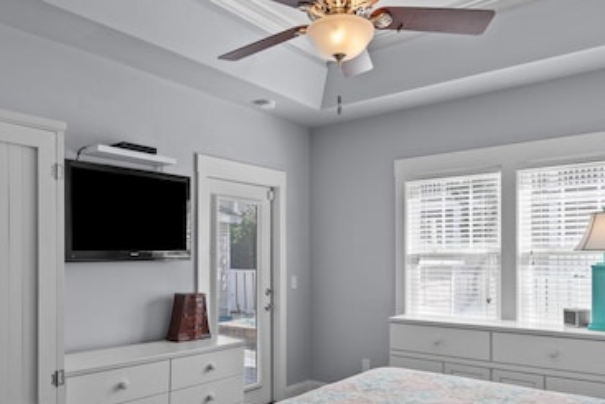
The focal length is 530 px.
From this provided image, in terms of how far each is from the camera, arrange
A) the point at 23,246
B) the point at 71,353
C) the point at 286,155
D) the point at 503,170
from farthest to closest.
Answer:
1. the point at 286,155
2. the point at 503,170
3. the point at 71,353
4. the point at 23,246

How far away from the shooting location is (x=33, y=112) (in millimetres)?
3064

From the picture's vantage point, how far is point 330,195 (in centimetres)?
507

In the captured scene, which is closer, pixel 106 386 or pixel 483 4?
pixel 106 386

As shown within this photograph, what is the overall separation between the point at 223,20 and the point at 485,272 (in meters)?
2.66

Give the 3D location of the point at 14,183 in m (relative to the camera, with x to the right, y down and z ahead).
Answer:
(-1.38, -0.08, 2.50)

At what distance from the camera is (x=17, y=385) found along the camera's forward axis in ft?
7.85

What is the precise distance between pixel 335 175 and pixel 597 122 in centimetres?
212

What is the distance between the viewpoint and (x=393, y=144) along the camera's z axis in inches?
186

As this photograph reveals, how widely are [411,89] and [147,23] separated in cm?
195

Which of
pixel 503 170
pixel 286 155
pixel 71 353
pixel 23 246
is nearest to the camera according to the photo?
pixel 23 246

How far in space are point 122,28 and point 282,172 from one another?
82.2 inches

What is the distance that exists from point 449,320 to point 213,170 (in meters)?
2.11

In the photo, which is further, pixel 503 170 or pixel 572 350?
pixel 503 170

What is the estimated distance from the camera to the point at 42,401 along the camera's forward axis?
246cm

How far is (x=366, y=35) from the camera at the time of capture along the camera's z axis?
6.74ft

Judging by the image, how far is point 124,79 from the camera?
3590 millimetres

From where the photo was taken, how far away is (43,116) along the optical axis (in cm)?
313

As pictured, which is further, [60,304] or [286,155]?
[286,155]

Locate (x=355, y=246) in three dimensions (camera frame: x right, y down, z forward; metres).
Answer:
(0.47, 0.42, 4.87)

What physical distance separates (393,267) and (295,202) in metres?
1.09

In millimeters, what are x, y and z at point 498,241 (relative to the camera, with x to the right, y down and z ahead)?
(1499, 317, 4168)

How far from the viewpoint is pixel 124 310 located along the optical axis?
342 centimetres
